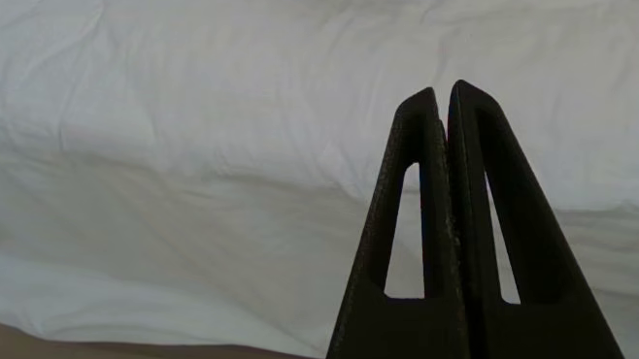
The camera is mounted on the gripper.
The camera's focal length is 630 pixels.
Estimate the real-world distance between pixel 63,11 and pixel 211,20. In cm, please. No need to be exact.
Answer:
13 cm
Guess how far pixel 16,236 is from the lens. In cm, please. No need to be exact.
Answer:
64 cm
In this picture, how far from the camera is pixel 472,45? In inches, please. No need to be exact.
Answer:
19 in
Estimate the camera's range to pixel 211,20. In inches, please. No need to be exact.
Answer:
21 in
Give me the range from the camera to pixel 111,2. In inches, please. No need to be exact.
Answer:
22 in
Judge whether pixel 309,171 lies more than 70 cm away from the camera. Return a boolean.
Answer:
false
